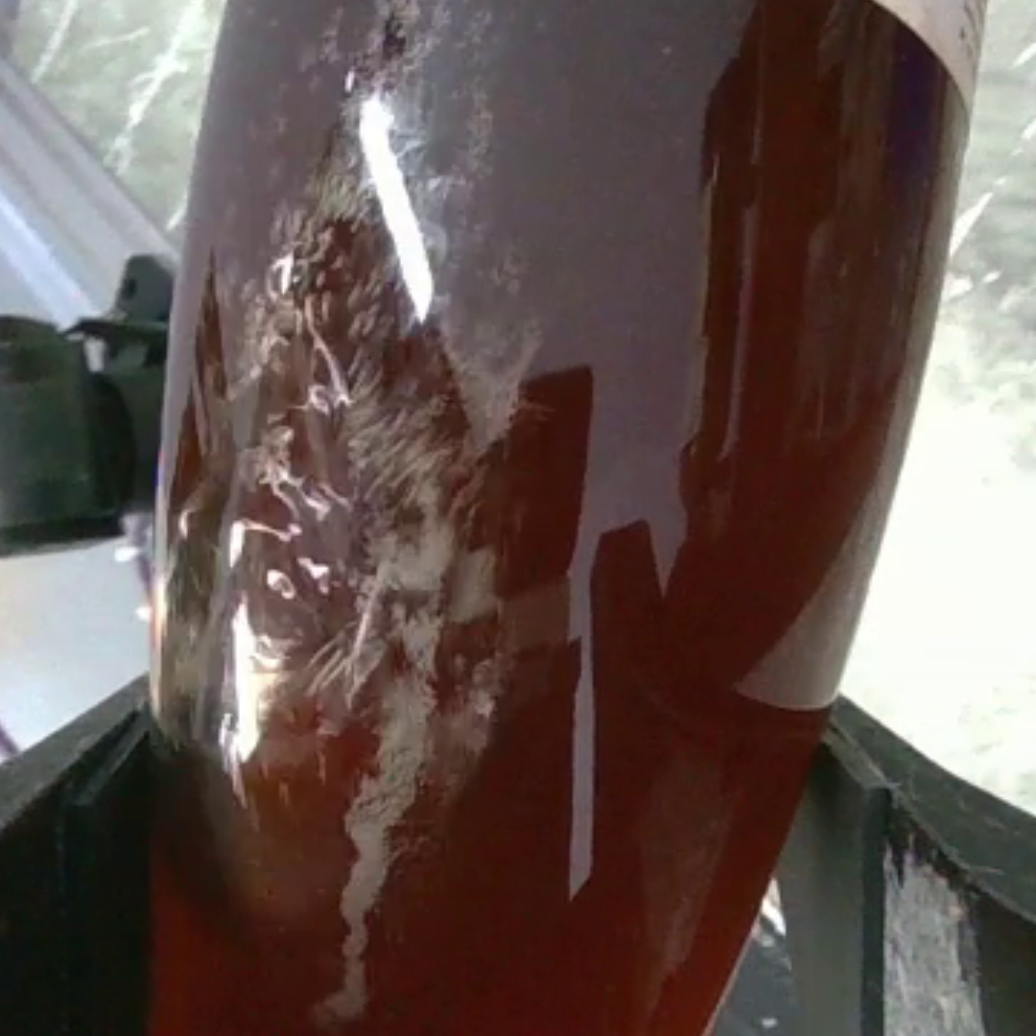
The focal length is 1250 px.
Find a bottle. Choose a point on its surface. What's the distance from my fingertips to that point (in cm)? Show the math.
Where the fingertips would meet: pixel (506, 695), depth ~ 14.9 cm
Bottle: pixel (551, 372), depth ~ 9.4 cm
Ahead = object depth - fingertip depth = 9.4 - 14.9 = -5.5 cm
Right of the fingertips ~ 0.5 cm
Down from the fingertips ~ -3.1 cm
Straight-line distance = sqrt(ahead**2 + right**2 + down**2) = sqrt((-5.5)**2 + 0.5**2 + (-3.1)**2) = 6.3 cm
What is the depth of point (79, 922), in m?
0.095
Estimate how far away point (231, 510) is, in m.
0.103
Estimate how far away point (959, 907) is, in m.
0.078
